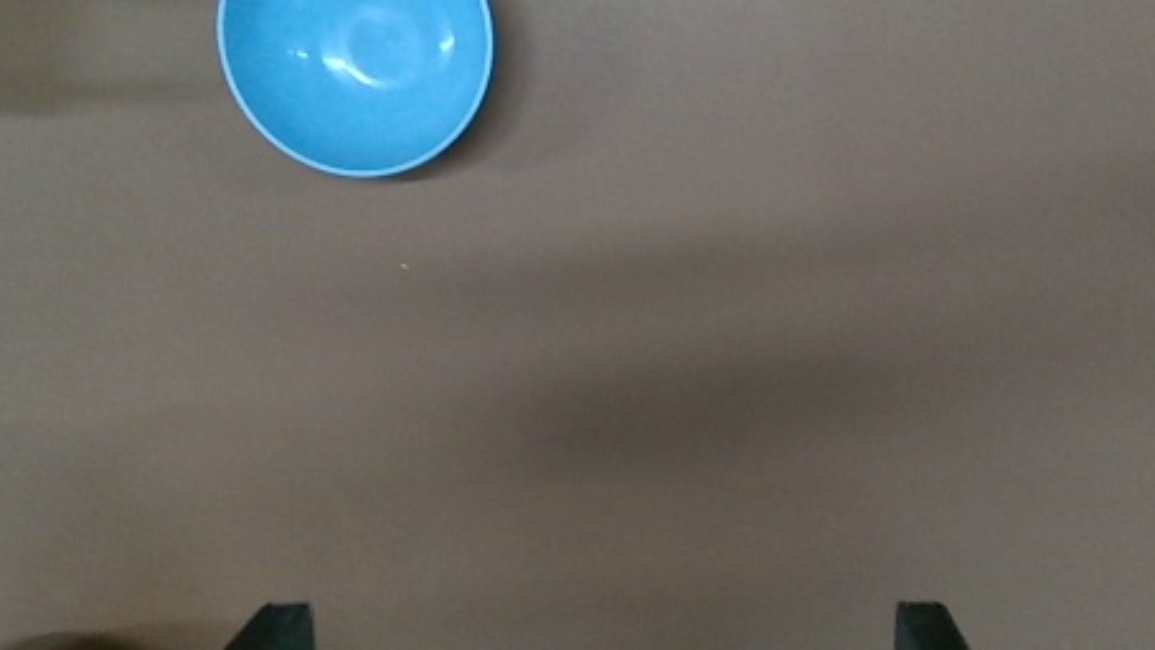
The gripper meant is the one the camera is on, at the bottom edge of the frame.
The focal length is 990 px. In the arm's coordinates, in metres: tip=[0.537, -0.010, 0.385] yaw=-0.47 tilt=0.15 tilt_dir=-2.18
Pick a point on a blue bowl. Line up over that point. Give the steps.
Blue bowl: at (354, 24)
Going straight down, the gripper lands at: (666, 198)
Gap right in the picture ≈ -0.161 m
Gap up in the picture ≈ 0.096 m
Picture right, in the arm's axes = (cos(yaw), sin(yaw)) = (cos(-0.47), sin(-0.47)) = (0.892, -0.453)
Picture up, in the arm's axes = (-sin(yaw), cos(yaw)) = (0.453, 0.892)
Move = gap right × picture right + gap up × picture up = -0.161 × (0.892, -0.453) + 0.096 × (0.453, 0.892) = (-0.100, 0.159) m
New position = tip + move = (0.537, -0.010) + (-0.100, 0.159) = (0.437, 0.149) m
Distance to move = √((-0.100)² + 0.159²) = 0.188 m
Already lined up (within 0.02 m)? 0.188 ≥ 0.02, so no
